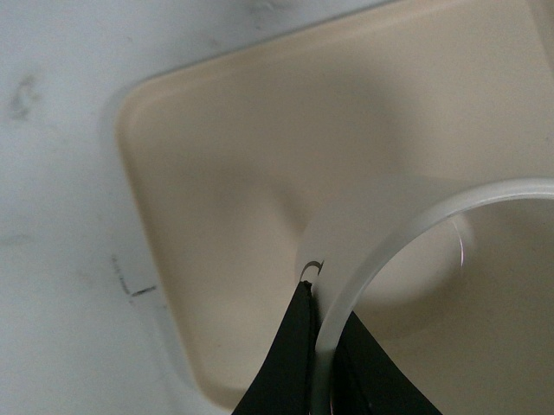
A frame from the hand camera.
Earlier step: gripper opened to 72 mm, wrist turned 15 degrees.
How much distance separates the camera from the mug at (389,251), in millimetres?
69

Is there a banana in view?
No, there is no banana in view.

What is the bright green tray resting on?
The tray is beige rather than bright green, and it rests on a whitish surface.

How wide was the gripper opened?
72 mm

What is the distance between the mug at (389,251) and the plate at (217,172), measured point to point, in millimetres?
167

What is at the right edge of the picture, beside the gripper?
It is a white cup, seen from above.

